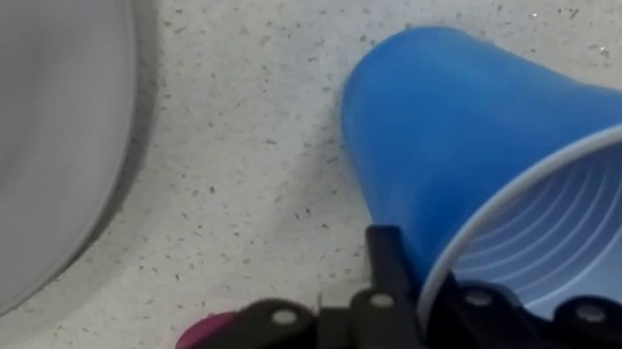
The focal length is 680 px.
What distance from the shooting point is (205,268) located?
270 mm

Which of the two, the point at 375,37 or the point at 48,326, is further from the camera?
the point at 48,326

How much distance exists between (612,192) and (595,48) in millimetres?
69

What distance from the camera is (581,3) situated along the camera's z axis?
9.23 inches

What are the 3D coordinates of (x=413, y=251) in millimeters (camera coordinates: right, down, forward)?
(23, 18, 157)

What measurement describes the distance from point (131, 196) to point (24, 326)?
3.14 inches

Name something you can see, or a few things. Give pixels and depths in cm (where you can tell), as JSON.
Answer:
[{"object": "blue cup", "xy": [452, 114], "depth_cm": 16.7}, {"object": "purple cup", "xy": [204, 329]}]

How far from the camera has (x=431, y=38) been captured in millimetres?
219

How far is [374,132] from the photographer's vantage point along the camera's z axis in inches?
7.78

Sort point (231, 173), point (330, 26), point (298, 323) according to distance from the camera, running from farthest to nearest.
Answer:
point (231, 173) > point (330, 26) > point (298, 323)

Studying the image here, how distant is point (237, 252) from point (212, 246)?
10 millimetres

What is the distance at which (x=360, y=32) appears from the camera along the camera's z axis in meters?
0.231

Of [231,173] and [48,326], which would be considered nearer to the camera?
[231,173]

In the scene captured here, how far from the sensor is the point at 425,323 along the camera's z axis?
13.9 cm

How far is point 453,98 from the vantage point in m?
0.173

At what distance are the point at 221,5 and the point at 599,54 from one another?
0.131 metres

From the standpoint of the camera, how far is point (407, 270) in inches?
5.96

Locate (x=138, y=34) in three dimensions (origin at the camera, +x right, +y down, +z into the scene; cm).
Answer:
(-5.5, -4.5, 21.7)
